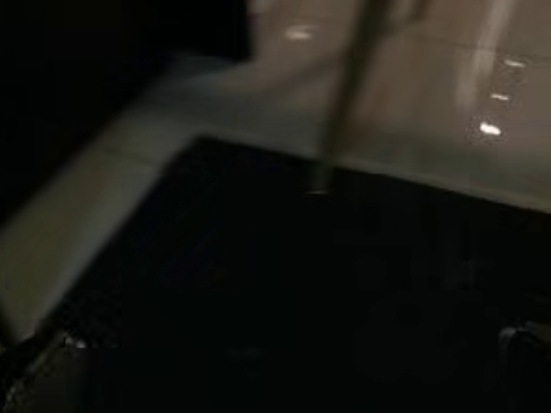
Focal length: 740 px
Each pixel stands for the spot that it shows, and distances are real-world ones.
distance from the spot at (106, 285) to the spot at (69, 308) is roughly 6.1 cm
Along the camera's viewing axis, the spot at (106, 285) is 102.0 cm out.
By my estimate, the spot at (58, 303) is 99.7 cm from the camera.
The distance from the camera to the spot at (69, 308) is 98.8 cm.
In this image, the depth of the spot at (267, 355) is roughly 92.2 cm.
